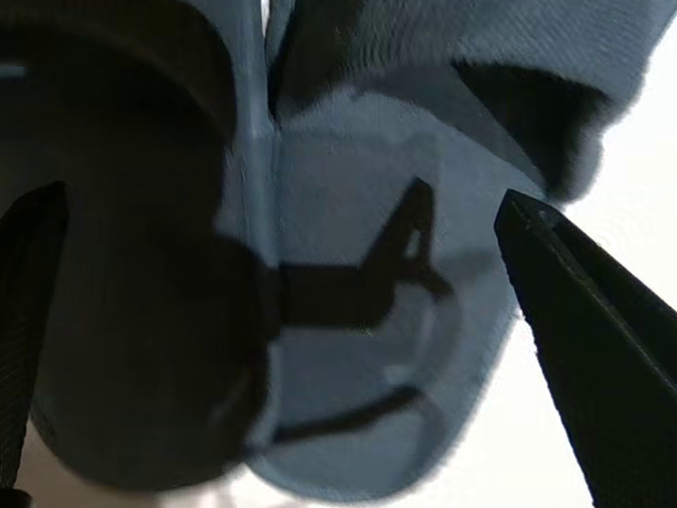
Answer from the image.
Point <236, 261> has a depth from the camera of 14.8 cm.
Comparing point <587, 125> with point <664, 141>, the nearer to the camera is point <587, 125>.
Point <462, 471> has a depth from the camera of 21.9 cm.
